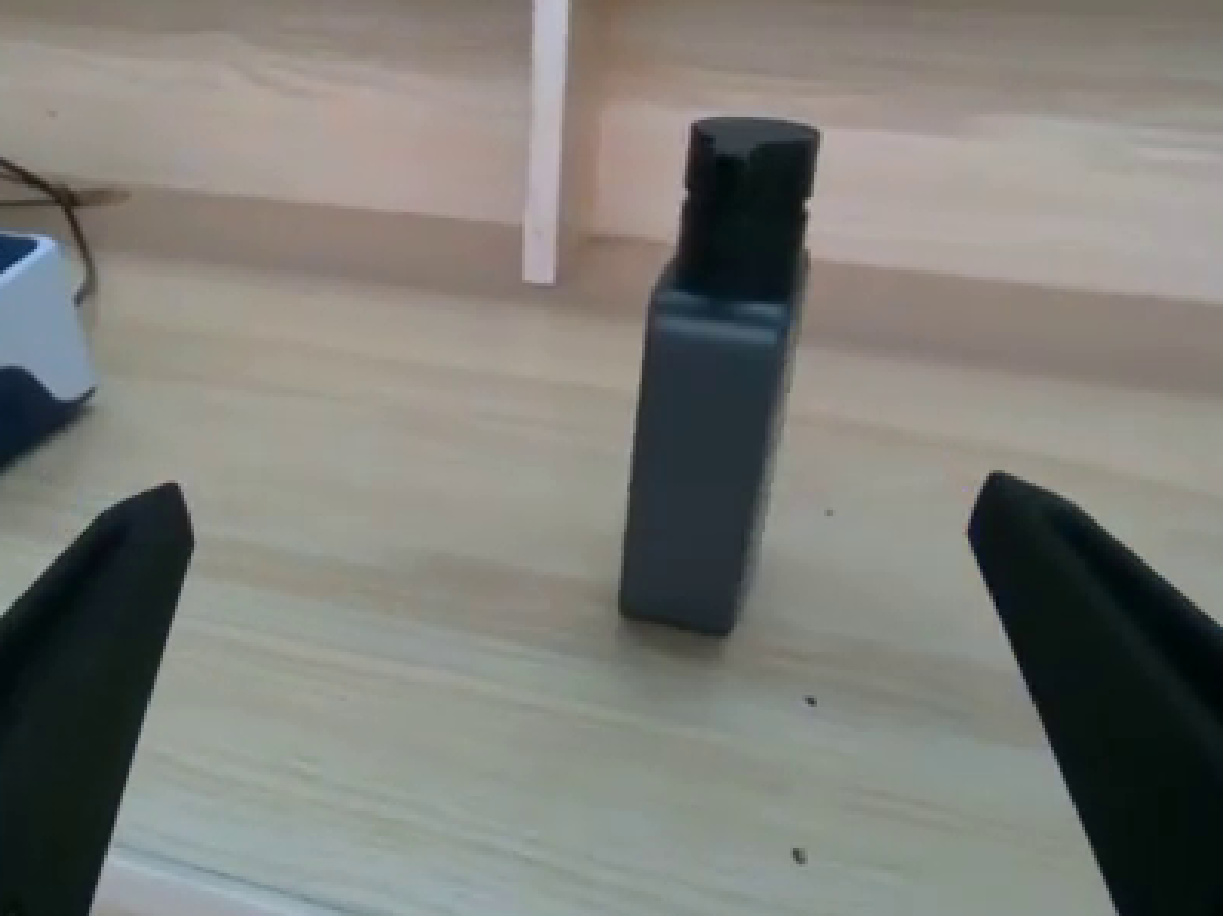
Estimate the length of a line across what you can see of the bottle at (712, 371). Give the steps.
Real size ~ 3.5 cm
Opposite edges: (642, 358), (787, 385)
Size in the image = sqrt((787 - 642)**2 + (385 - 358)**2) = 147 px
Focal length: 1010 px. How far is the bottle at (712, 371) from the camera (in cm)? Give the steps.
Depth = focal length * real size / size in the image = 1010 * 3.5 / 147 = 24.0 cm
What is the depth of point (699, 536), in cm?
26.7
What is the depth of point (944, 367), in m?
0.422
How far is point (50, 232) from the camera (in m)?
0.583
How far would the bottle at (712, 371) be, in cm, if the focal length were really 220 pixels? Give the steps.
Depth = focal length * real size / size in the image = 220 * 3.5 / 147 = 5.2 cm
